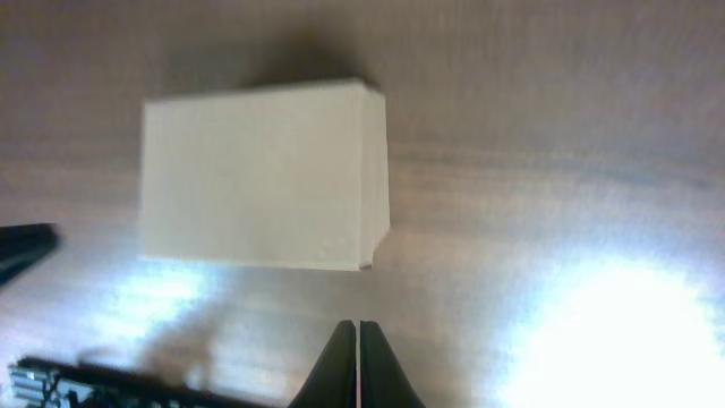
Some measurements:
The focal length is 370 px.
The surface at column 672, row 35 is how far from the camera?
~29.5 centimetres.
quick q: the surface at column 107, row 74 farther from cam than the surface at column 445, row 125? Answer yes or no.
Yes.
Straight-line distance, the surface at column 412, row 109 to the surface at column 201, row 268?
~32.5 centimetres.
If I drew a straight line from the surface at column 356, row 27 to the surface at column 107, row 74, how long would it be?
~31.7 centimetres.
